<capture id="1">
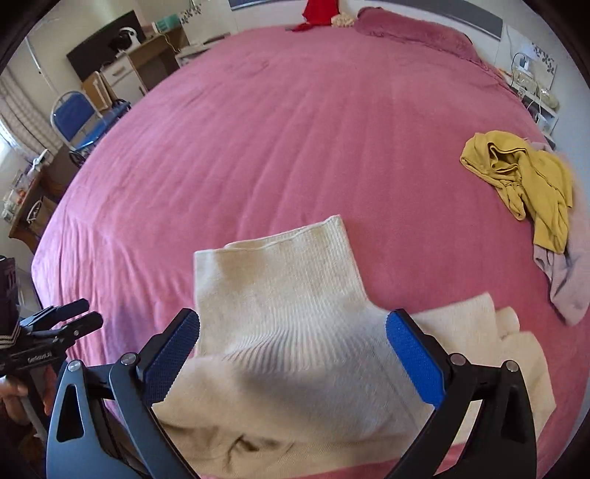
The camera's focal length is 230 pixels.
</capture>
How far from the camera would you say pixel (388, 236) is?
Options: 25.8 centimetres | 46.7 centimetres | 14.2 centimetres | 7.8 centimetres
25.8 centimetres

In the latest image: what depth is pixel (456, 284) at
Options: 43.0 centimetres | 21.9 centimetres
21.9 centimetres

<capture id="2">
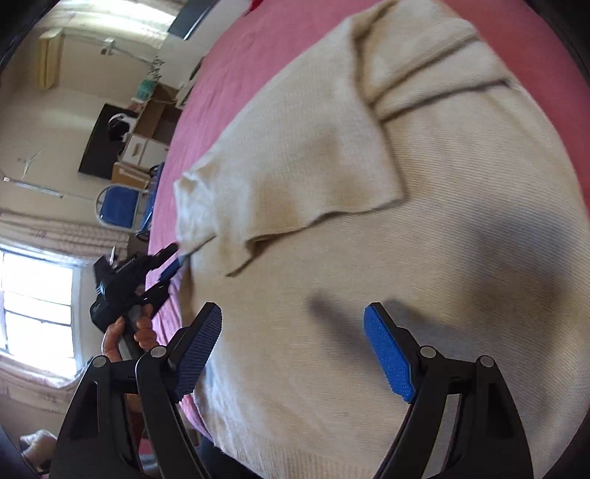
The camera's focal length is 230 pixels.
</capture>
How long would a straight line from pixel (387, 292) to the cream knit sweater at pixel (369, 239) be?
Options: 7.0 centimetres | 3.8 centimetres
3.8 centimetres

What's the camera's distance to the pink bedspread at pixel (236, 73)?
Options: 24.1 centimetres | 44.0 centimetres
44.0 centimetres

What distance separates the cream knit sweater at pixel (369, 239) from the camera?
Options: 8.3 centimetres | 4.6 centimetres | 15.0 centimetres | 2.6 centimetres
15.0 centimetres

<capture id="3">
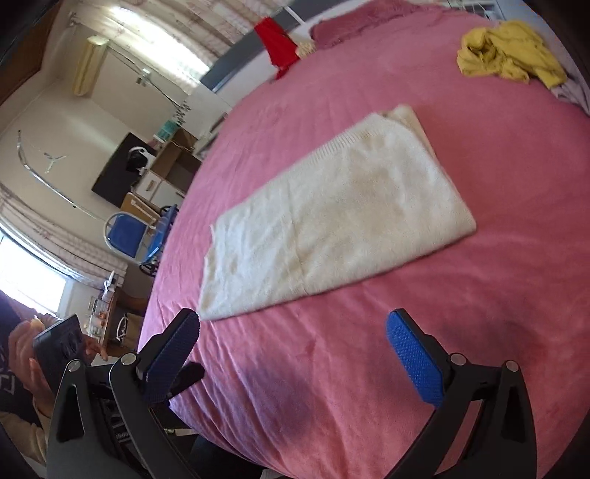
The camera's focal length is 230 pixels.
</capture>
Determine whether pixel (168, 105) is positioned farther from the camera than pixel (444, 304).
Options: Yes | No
Yes

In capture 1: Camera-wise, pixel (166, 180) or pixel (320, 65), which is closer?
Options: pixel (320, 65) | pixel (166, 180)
pixel (166, 180)

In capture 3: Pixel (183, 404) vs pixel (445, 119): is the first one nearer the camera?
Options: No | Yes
No

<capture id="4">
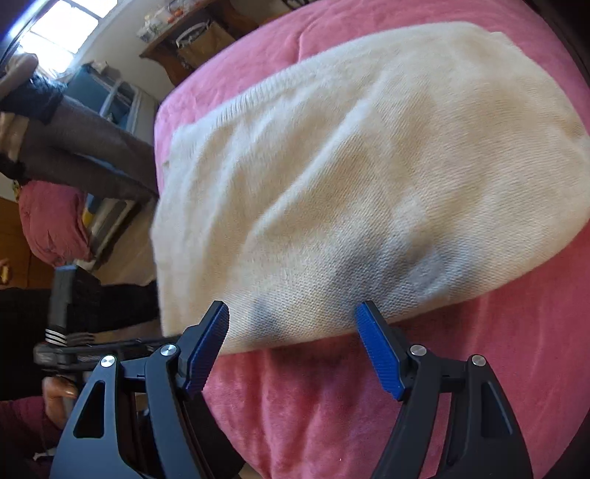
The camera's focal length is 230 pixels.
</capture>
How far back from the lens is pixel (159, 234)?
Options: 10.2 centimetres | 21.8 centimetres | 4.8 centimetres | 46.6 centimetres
21.8 centimetres

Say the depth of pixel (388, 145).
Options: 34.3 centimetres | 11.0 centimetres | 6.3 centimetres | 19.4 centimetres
11.0 centimetres

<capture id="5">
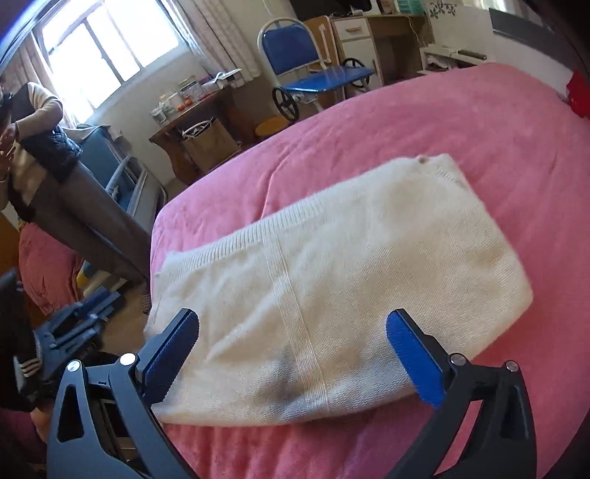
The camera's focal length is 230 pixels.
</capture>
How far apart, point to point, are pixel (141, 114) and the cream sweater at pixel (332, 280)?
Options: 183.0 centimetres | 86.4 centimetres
183.0 centimetres

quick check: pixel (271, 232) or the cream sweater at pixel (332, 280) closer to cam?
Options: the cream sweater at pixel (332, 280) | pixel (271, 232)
the cream sweater at pixel (332, 280)

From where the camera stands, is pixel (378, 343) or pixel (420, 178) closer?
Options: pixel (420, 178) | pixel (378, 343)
pixel (378, 343)

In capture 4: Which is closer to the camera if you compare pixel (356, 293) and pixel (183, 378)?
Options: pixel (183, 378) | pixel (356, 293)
pixel (183, 378)

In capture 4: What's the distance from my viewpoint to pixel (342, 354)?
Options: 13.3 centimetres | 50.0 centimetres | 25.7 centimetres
13.3 centimetres

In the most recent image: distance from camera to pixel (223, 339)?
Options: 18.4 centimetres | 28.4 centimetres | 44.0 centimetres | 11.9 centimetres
18.4 centimetres

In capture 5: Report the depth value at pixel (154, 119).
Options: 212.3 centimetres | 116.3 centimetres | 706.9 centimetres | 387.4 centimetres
116.3 centimetres

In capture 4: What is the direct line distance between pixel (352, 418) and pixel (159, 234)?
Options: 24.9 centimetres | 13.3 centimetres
24.9 centimetres

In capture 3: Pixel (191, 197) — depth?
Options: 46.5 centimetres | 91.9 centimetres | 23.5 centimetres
91.9 centimetres

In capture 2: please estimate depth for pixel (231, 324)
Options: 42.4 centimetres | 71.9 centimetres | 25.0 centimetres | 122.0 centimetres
25.0 centimetres

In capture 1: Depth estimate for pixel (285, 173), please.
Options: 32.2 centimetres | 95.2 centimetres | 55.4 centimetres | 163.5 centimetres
32.2 centimetres

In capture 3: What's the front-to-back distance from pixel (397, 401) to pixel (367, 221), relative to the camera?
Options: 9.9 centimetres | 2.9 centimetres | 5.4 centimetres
9.9 centimetres

